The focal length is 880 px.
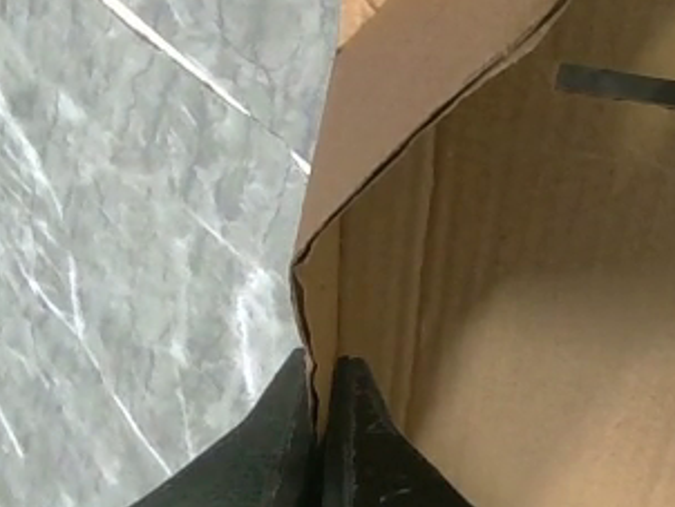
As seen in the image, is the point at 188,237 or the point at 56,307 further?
the point at 56,307

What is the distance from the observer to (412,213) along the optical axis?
0.15 m

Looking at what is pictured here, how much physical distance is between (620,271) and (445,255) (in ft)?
0.10

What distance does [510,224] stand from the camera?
0.15 m

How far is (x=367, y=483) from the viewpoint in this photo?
8.9 centimetres

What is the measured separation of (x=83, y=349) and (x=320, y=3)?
0.15m

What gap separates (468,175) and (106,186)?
0.13 metres

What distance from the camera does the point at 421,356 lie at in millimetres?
172

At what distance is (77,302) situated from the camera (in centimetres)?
27.7

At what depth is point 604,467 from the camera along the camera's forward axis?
0.570 feet

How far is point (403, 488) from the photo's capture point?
88 mm

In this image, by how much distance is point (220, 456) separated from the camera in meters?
0.10

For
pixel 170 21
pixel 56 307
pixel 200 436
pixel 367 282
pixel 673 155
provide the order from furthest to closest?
pixel 56 307 → pixel 200 436 → pixel 170 21 → pixel 367 282 → pixel 673 155

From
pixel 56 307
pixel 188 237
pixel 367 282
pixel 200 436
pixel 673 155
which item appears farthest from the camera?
pixel 56 307

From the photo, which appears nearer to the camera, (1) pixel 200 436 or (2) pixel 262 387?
(2) pixel 262 387

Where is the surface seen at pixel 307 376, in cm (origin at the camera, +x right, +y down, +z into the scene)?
(-0.4, 1.8, 12.8)

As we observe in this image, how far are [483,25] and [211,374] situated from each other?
17.3 cm

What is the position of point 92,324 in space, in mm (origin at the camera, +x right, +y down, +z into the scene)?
(-76, 23, 277)

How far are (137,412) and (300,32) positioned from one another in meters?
0.14

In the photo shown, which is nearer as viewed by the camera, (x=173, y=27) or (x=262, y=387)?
(x=173, y=27)

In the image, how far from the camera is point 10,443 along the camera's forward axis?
0.34 meters

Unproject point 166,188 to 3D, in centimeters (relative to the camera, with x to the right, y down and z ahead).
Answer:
(-4.5, -1.7, 23.3)
